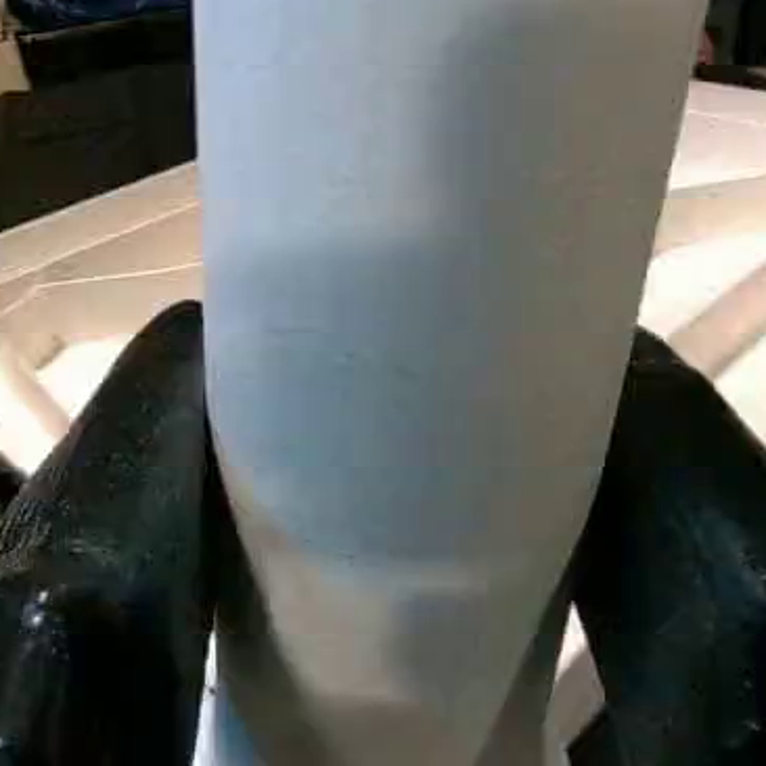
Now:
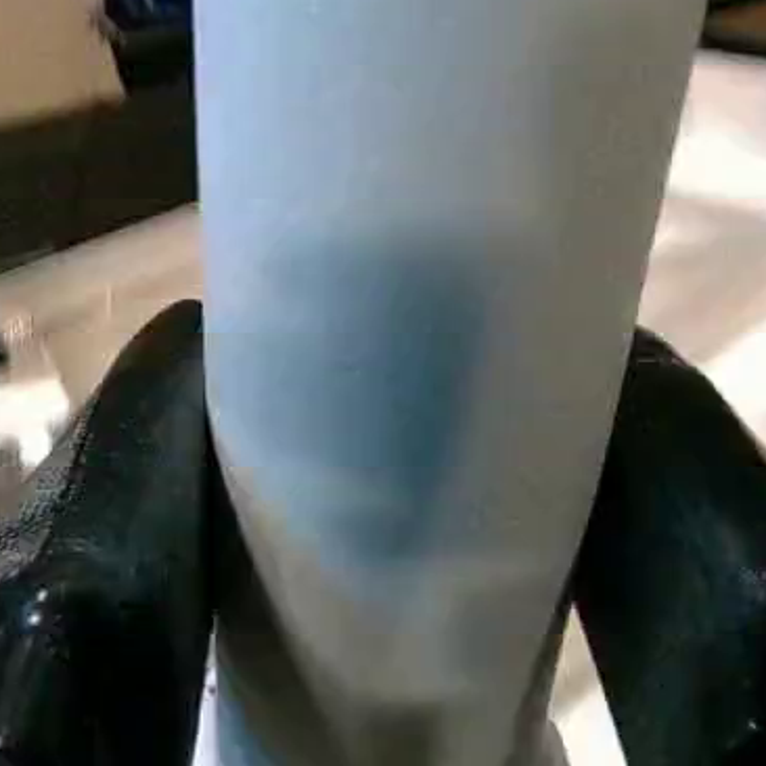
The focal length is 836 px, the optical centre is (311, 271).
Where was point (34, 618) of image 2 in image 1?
on the gripper
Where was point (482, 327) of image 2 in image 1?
moved
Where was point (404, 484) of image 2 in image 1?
moved
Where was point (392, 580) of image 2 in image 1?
moved
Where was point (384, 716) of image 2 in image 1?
moved
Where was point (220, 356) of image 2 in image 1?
on the gripper
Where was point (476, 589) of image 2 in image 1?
on the gripper
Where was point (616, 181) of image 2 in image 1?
on the gripper
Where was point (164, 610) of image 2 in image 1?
on the gripper
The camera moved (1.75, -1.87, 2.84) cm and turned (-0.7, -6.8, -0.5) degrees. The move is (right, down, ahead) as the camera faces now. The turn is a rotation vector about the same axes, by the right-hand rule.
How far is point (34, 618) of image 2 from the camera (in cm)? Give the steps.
Match in image 1: it moves with the camera, so can't triangulate
Estimated depth ~ 5.8 cm
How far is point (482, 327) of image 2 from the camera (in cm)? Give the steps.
Match in image 1: it moved, so can't triangulate
Estimated depth ~ 6.4 cm
